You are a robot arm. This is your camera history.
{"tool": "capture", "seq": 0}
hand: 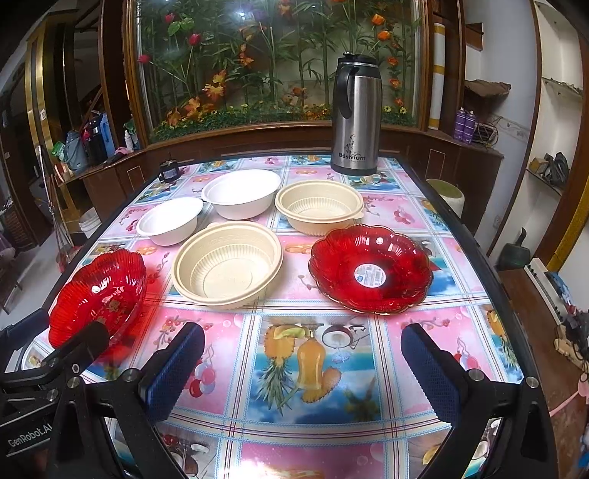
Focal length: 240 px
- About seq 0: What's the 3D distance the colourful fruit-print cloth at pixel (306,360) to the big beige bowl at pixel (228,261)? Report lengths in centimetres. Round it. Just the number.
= 19
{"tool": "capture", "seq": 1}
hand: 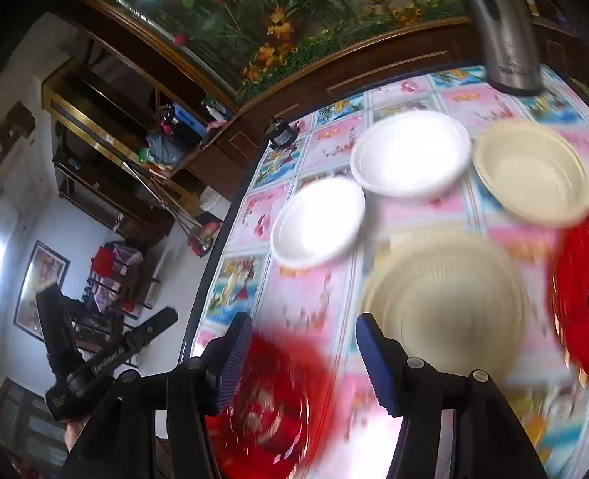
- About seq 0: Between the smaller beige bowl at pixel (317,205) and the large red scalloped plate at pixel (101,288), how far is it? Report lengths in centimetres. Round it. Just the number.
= 42
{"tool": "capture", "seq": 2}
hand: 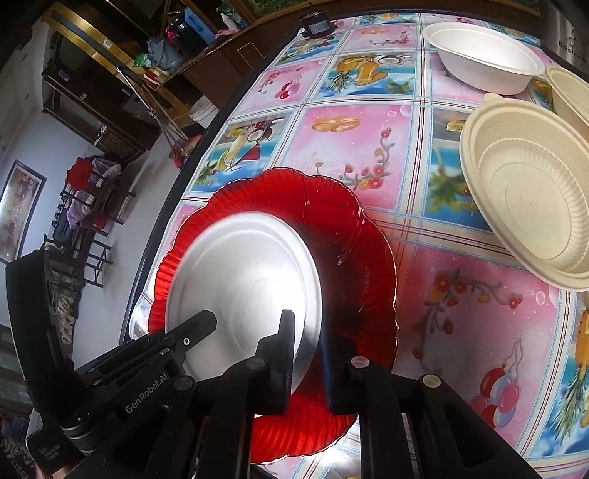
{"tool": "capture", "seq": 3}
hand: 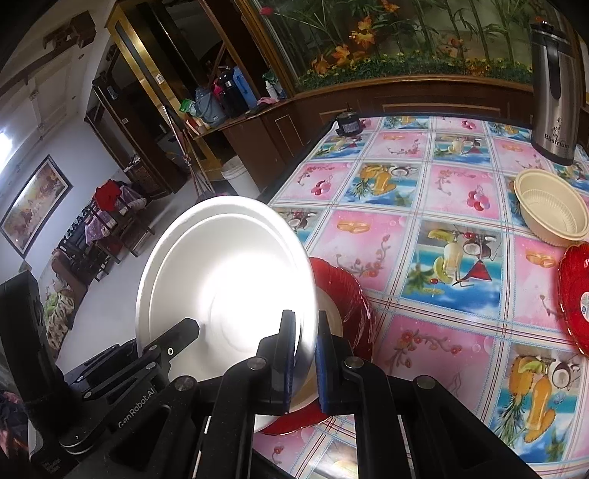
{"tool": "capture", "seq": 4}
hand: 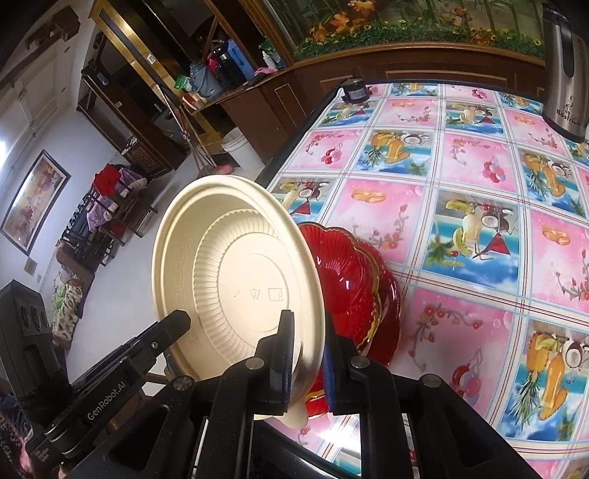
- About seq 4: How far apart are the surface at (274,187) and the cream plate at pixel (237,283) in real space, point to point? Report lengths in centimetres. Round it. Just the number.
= 31
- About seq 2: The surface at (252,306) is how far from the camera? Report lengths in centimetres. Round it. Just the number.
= 17
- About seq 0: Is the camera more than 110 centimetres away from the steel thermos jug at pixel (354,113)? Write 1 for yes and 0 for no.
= 0
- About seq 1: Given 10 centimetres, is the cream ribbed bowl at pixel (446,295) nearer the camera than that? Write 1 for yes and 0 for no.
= 0
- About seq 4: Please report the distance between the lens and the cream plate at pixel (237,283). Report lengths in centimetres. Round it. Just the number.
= 17
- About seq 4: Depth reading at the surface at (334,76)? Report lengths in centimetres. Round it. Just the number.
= 115
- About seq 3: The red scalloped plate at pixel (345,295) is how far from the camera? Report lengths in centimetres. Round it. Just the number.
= 24
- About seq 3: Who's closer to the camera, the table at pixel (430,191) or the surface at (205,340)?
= surface at (205,340)
